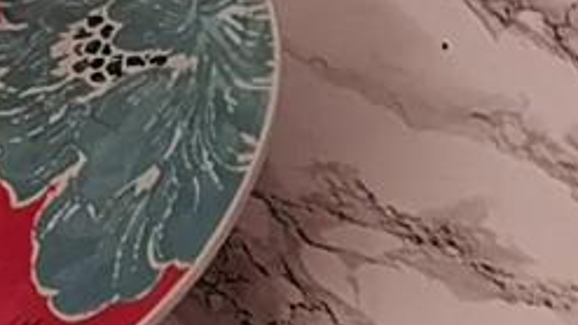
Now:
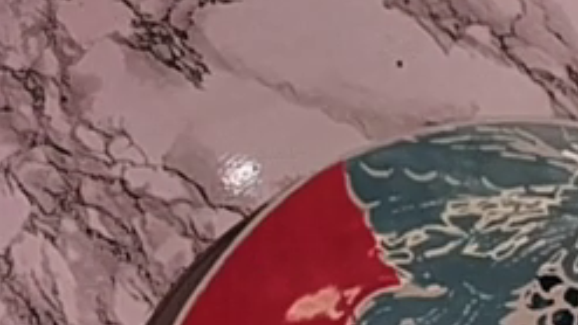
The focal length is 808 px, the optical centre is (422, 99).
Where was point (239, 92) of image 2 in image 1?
hidden
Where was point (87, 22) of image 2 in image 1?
out of view
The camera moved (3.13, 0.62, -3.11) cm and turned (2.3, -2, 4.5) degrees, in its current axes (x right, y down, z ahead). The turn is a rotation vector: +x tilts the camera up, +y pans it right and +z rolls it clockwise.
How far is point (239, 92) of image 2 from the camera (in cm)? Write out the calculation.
Same point in image 1: hidden, so can't triangulate
Depth by eye ≈ 37.9 cm
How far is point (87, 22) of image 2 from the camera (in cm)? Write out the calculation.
Same point in image 1: out of view, so can't triangulate
Depth by eye ≈ 42.1 cm
